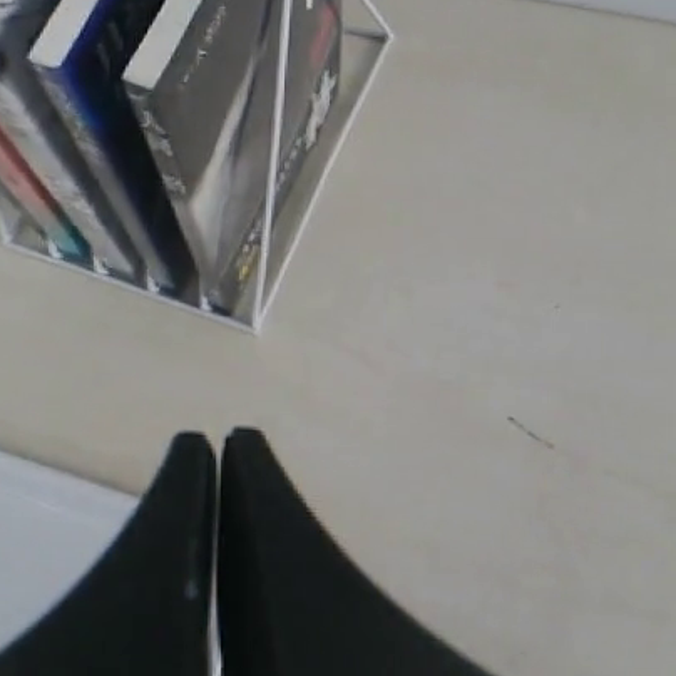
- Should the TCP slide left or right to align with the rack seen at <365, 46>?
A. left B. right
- B
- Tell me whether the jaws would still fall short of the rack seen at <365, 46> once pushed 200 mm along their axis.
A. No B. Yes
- B
